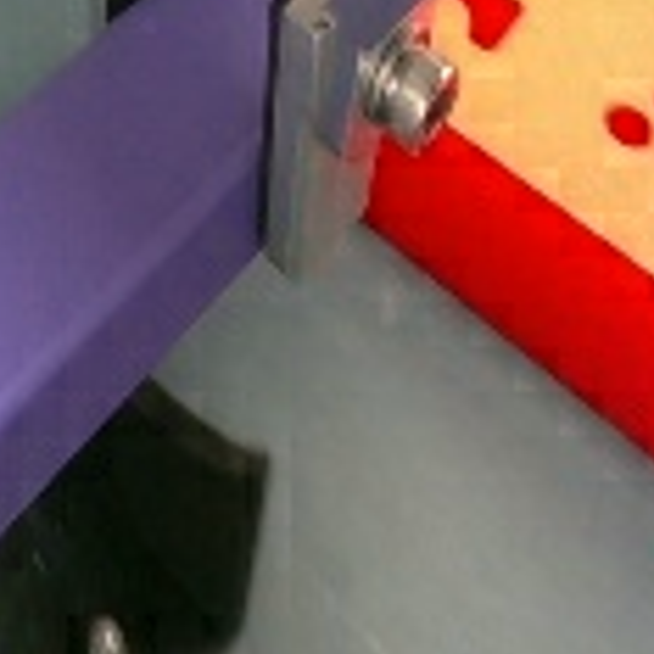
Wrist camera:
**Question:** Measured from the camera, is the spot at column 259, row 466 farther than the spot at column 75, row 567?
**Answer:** nope

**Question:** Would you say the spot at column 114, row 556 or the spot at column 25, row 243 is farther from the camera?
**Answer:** the spot at column 114, row 556

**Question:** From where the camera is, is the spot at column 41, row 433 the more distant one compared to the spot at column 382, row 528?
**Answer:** nope

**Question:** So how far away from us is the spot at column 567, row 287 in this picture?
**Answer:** approx. 282 mm

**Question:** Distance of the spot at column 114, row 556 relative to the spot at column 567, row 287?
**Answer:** approx. 150 mm

